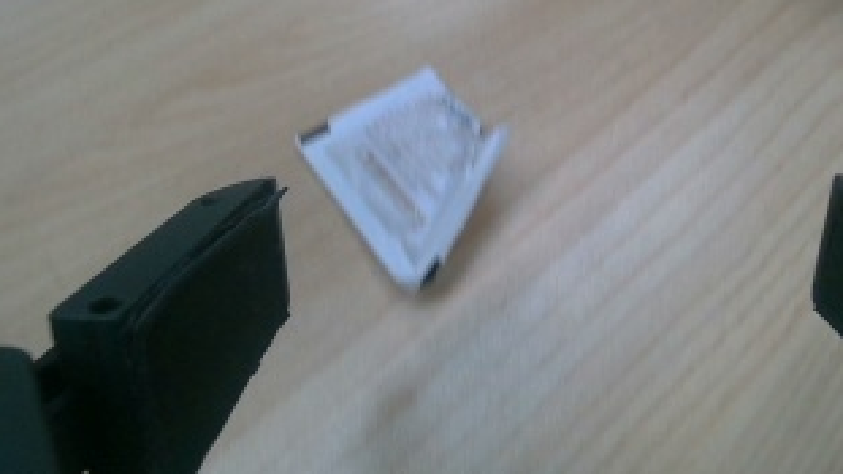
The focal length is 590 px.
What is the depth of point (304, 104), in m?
0.19
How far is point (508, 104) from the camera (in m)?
0.19
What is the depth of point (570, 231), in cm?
16.6
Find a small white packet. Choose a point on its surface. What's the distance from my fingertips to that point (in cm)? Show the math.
Where the fingertips would meet: at (538, 201), depth ≈ 11.2 cm
Small white packet: at (402, 155), depth ≈ 17.2 cm
Forward = object depth − fingertip depth = 17.2 − 11.2 = 6.0 cm
Right of the fingertips ≈ -3.4 cm
Down from the fingertips ≈ -1.0 cm
Total distance = √(forward² + right² + down²) = √(6.0² + (-3.4)² + (-1.0)²) = 7.0 cm
